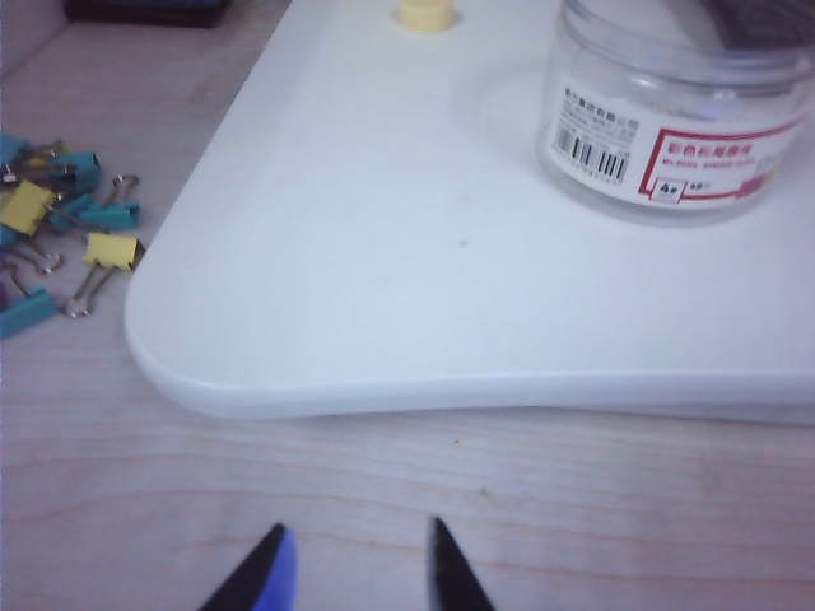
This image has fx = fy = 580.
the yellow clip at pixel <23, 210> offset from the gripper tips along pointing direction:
19.4 cm.
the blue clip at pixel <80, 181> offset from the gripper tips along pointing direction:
22.3 cm.
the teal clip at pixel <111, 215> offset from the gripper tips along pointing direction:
20.3 cm.
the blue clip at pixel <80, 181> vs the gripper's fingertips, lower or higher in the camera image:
Higher.
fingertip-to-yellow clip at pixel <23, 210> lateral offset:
17.8 cm left.
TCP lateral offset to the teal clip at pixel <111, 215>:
14.2 cm left.
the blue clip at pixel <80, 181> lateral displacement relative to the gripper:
16.4 cm left.
